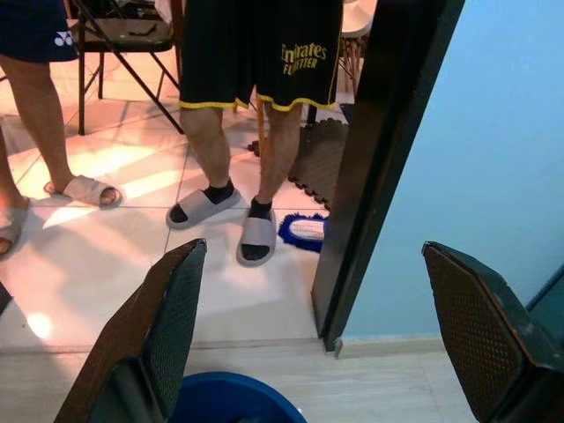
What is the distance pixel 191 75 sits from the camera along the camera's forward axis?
728 millimetres

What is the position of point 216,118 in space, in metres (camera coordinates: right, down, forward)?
(-0.153, -0.205, 0.819)

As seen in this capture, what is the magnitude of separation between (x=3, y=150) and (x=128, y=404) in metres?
1.144

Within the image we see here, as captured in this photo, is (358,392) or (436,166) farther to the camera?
(358,392)

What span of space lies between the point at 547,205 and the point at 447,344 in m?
0.621

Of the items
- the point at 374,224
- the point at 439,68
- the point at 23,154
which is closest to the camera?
the point at 439,68

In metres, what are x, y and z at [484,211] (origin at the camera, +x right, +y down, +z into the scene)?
(0.324, 0.005, 0.580)

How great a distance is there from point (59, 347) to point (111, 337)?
90.2 centimetres

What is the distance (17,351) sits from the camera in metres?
0.776

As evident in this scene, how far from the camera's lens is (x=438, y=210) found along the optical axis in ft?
1.870

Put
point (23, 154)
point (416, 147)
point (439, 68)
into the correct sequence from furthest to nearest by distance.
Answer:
1. point (23, 154)
2. point (416, 147)
3. point (439, 68)

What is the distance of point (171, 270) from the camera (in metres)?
0.085

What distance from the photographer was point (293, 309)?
36.37 inches

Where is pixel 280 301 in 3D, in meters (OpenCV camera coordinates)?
(-0.008, 0.242, 0.938)

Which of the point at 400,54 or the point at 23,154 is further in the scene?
the point at 23,154

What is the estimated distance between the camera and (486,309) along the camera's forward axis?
0.250 ft

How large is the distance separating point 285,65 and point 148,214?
2.175ft

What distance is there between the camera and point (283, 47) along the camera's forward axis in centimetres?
68.9

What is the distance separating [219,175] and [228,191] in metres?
0.117

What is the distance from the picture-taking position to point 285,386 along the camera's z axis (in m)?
0.783

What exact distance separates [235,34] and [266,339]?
2.194ft

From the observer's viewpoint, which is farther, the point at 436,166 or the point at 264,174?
the point at 264,174

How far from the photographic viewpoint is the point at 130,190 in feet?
3.919
